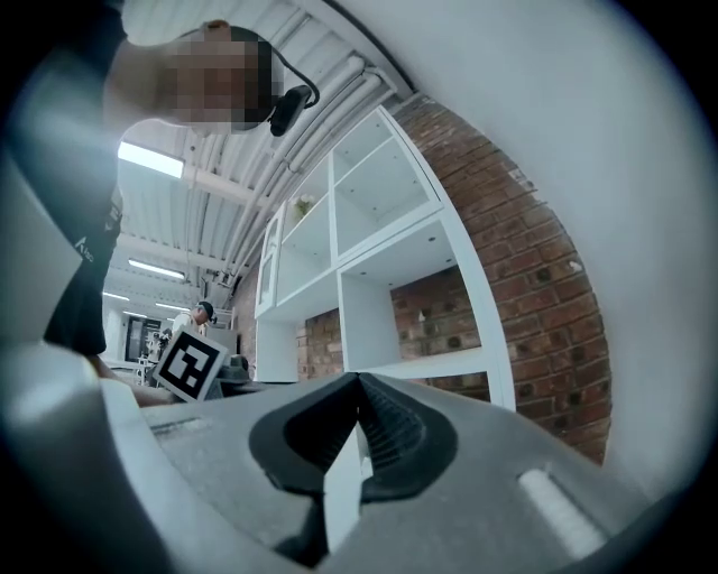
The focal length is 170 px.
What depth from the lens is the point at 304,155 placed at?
118.5cm

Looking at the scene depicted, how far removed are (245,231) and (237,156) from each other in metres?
0.966

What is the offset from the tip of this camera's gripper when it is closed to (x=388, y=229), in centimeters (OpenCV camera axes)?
(6.9, -17.2, 23.9)

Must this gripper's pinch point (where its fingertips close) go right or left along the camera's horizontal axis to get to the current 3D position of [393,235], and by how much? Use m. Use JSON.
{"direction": "right", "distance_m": 0.076}

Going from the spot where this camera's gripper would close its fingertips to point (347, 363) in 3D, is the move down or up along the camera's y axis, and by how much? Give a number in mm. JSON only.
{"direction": "down", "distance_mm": 117}

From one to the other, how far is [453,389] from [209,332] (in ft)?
10.921

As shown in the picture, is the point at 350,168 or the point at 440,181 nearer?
the point at 440,181

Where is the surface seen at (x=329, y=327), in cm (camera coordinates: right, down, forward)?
(-17.0, 24.0, 92.5)

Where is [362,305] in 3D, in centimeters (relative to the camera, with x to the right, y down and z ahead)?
(0.9, 5.4, 44.7)

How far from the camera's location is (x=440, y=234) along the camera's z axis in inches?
12.36

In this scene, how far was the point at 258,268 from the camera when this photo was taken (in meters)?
2.398

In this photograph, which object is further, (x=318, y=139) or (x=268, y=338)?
(x=318, y=139)

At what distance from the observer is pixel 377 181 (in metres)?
0.545

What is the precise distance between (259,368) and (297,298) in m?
0.525

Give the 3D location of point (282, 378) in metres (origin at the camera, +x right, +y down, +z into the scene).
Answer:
(-0.445, 0.536, 0.852)

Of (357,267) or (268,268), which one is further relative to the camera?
(268,268)

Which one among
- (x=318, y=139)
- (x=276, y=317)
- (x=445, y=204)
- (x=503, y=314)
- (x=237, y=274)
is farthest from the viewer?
(x=237, y=274)

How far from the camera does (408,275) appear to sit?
19.08 inches

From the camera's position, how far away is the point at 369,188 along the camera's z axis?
0.576 meters

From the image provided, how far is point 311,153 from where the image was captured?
1.195m

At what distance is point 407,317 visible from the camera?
0.615 m

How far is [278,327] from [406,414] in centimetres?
104.4

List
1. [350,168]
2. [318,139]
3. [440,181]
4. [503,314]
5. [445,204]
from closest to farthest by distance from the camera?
[445,204]
[503,314]
[440,181]
[350,168]
[318,139]

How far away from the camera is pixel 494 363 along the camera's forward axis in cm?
17.2

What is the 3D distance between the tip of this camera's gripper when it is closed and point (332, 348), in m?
0.832

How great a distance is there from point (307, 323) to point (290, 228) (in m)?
0.611

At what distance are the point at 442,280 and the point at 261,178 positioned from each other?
5.747ft
